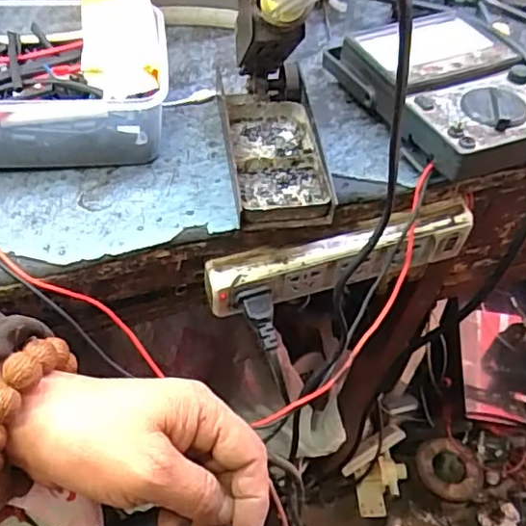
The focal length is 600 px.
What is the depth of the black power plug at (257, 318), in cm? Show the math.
Endpoints: (254, 288), (266, 351)
Real size: about 4.8 cm
Apparent size = sqrt((266 - 254)^2 + (351 - 288)^2) = 64 px
Depth = focal length * real size / apparent size = 600 * 4.8 / 64 = 45.0 cm
